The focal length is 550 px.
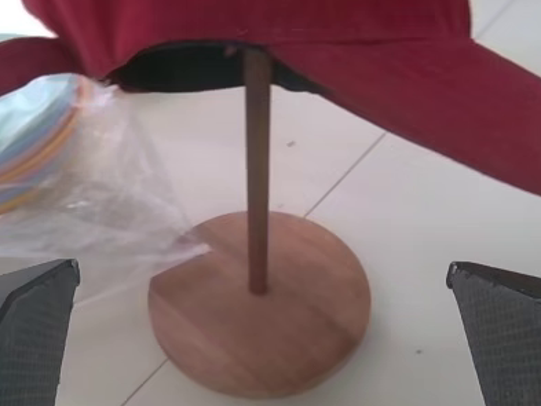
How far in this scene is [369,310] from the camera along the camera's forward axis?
1.108ft

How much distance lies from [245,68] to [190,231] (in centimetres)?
17.6

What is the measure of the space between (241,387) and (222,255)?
0.096 m

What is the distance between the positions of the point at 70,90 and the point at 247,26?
28.8 centimetres

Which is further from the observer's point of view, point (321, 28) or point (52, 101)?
point (52, 101)

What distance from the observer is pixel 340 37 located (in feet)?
0.549

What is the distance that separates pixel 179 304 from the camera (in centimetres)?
33.9

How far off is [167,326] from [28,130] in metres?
0.168

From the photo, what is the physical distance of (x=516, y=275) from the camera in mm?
91

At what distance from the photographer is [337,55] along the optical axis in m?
0.165

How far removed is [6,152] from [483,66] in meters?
0.308

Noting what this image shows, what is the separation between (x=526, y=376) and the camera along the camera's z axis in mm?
81

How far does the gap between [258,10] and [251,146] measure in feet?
0.355

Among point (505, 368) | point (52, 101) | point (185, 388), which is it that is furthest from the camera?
point (52, 101)

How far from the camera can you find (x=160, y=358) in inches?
12.71

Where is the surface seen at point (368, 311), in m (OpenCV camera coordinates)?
(0.059, 0.067, 0.337)

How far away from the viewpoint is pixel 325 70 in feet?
0.532

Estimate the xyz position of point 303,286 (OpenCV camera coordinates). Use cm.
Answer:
(2.0, 5.4, 35.0)

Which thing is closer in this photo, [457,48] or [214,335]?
[457,48]

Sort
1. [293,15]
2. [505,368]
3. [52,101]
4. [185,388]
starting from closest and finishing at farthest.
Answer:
[505,368]
[293,15]
[185,388]
[52,101]

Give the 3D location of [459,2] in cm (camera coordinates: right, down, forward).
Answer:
(5.7, -6.1, 17.5)

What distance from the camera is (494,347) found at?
90 millimetres
